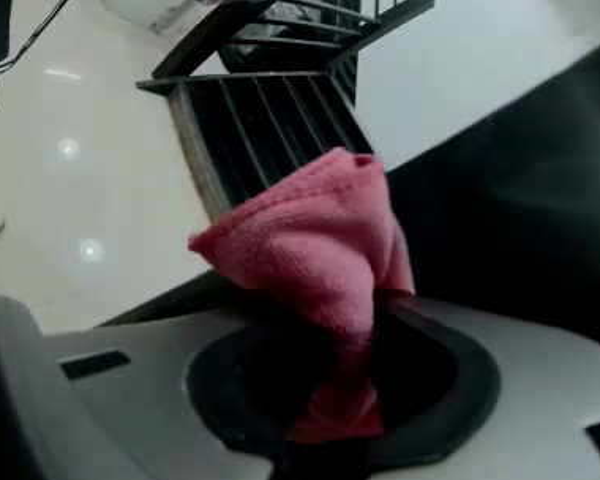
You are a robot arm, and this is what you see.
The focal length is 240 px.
the spot at x=395, y=67 / the cloth seen at x=313, y=251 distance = 325 centimeters
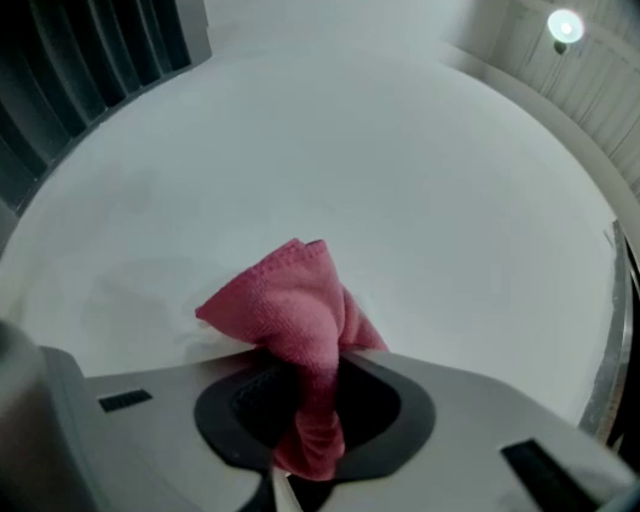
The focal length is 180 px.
the spot at x=293, y=358 / the spot at x=178, y=303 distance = 10 centimeters
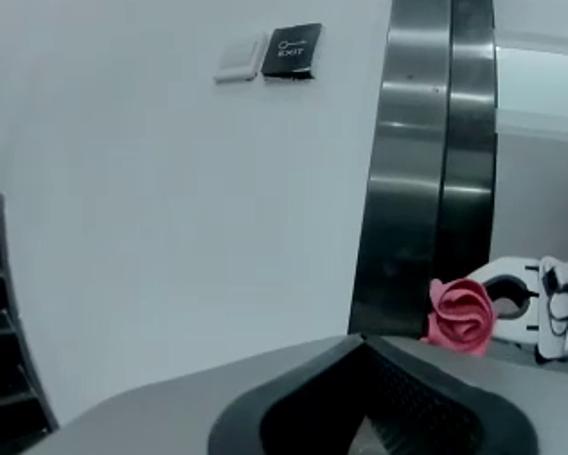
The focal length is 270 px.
the cloth seen at x=462, y=313 / the spot at x=432, y=112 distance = 20 centimeters
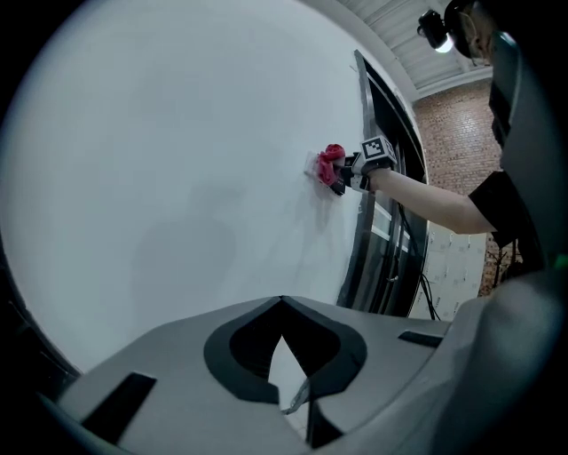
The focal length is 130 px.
the switch seen at x=311, y=166 / the spot at x=178, y=298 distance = 51 centimeters
